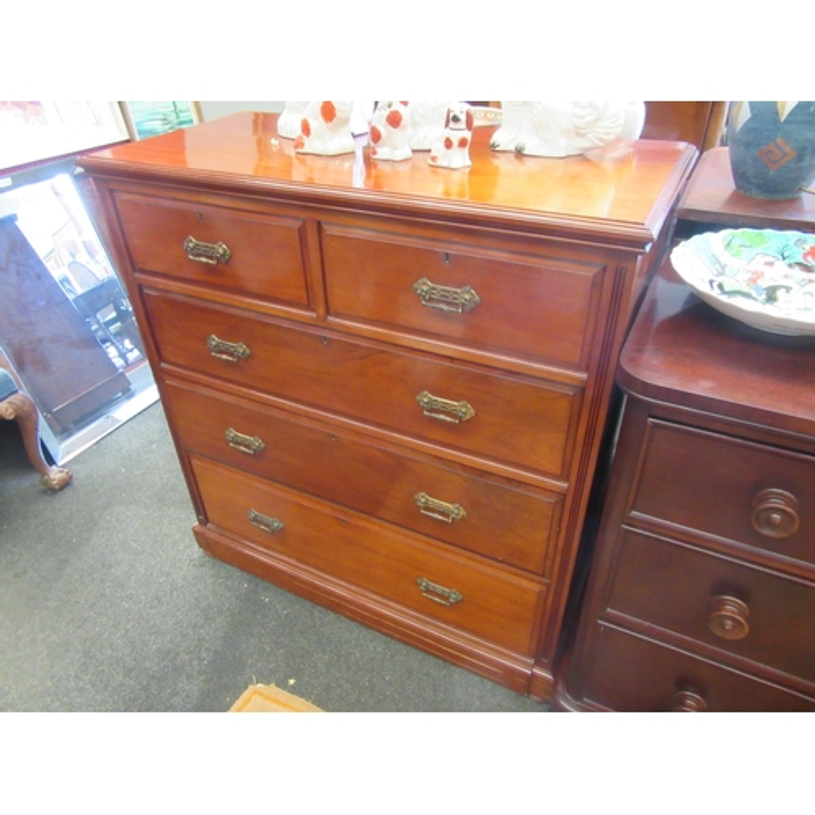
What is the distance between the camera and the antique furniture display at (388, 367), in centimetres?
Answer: It's about 137.1 cm away.
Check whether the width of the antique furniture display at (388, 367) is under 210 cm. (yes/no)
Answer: Yes.
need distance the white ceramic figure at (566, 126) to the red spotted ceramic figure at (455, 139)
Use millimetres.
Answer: Just about 198 mm.
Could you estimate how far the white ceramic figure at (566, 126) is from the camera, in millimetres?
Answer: About 1287 mm from the camera.
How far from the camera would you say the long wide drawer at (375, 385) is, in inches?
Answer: Roughly 55.5 in.
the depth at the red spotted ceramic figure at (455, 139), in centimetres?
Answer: 128.3 cm, roughly.
